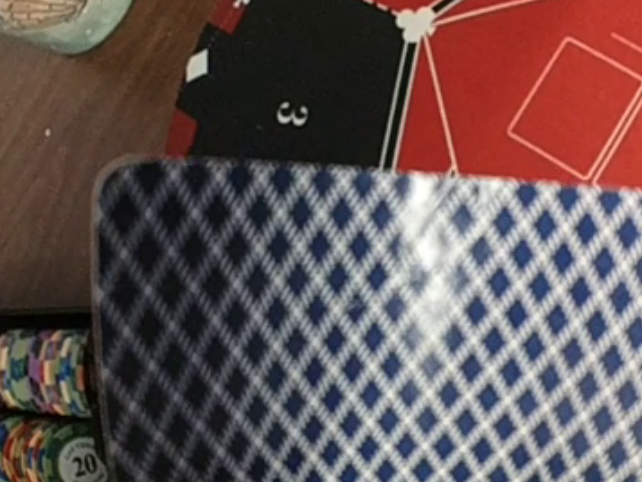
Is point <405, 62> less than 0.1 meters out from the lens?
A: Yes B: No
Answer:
B
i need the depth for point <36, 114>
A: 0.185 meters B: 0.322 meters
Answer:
B
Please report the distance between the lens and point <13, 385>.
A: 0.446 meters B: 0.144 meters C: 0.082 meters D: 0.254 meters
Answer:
D
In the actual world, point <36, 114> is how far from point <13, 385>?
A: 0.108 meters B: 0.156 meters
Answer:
B
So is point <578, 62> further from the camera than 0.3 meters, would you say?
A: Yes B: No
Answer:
B
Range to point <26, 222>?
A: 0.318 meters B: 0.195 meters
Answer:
A
